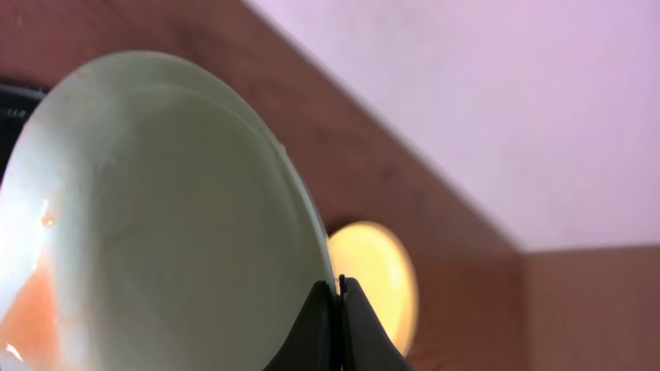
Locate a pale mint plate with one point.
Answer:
[156, 206]

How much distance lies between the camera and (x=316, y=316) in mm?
71

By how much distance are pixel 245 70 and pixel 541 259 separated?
801 mm

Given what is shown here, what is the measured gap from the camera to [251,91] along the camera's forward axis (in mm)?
392

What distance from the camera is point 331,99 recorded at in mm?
483

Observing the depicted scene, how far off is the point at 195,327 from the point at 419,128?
1.522 ft

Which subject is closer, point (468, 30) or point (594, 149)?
point (468, 30)

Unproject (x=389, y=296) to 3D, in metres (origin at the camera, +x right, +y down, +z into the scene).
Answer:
(0.085, 0.153, 0.456)

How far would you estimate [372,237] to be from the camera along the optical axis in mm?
462

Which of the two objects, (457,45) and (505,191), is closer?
(457,45)

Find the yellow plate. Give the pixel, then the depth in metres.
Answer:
(375, 279), 0.446 metres

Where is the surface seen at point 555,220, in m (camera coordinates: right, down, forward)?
(0.465, 0.073, 0.675)

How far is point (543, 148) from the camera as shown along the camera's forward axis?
1.668 ft

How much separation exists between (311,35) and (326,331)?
426 mm

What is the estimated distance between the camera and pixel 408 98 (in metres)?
0.48

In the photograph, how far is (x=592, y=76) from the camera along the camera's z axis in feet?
1.29

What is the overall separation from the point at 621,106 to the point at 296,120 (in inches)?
16.17

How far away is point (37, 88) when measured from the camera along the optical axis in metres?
0.26

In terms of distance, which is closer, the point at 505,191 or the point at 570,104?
the point at 570,104
